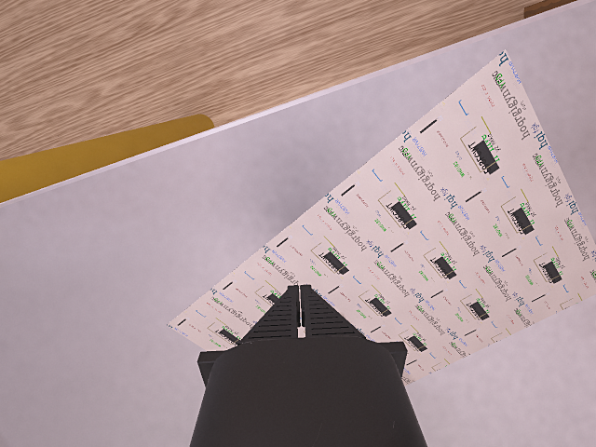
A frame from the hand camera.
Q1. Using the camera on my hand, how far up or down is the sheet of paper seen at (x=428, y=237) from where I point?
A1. 2.2 cm up

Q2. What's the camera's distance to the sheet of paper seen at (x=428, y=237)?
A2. 18.9 cm

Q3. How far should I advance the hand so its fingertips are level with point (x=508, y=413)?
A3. 2.5 cm

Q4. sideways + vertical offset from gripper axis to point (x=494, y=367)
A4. 18.7 cm right, 12.0 cm down

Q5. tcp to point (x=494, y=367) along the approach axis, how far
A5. 2.6 cm

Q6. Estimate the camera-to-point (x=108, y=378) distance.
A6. 25.9 cm

